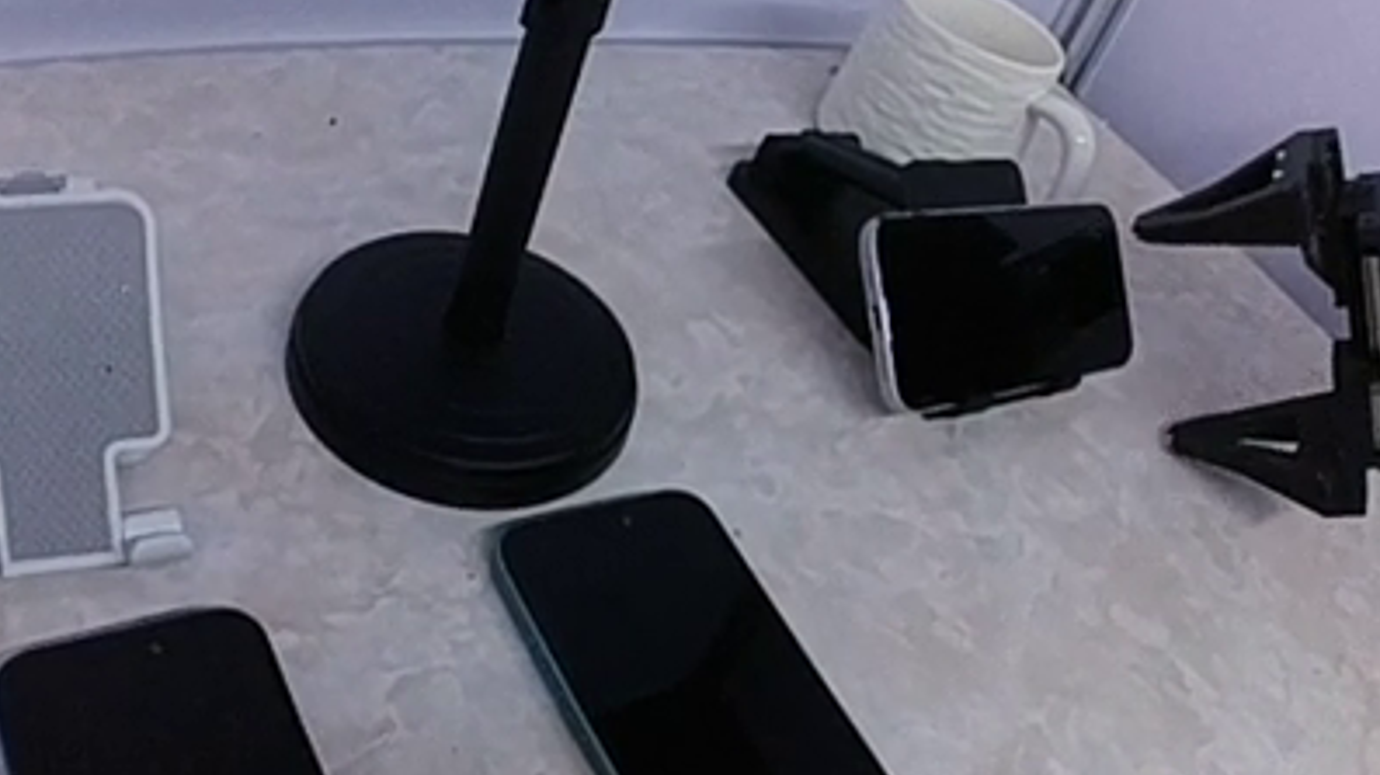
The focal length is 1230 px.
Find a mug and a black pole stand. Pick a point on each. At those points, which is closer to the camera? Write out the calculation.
Mug: pixel (954, 71), depth ≈ 52.6 cm
Black pole stand: pixel (460, 366), depth ≈ 36.1 cm
Depths: 36.1 < 52.6
Answer: black pole stand
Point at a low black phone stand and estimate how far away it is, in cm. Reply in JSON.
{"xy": [808, 189], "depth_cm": 51.0}
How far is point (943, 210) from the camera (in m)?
0.46
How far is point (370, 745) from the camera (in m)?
0.28
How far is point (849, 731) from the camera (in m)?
0.33
